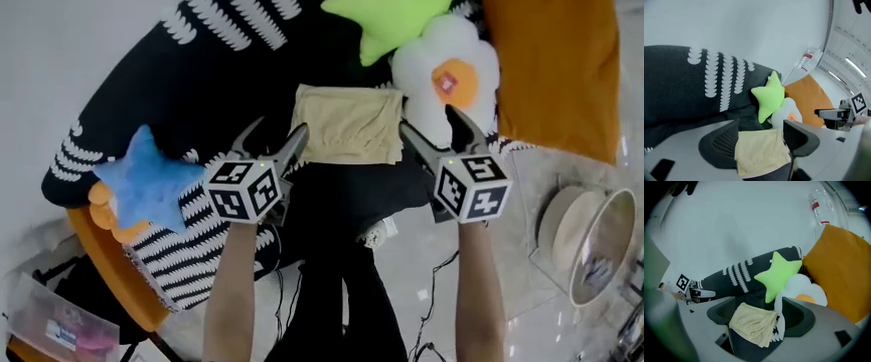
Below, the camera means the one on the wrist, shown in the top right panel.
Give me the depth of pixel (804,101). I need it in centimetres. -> 49.2
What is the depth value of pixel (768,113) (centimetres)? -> 39.9
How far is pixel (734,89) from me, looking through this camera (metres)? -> 0.326
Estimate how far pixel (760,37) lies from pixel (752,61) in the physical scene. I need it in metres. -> 0.155
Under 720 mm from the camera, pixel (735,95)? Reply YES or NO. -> YES.
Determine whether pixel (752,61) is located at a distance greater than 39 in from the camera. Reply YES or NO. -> NO.
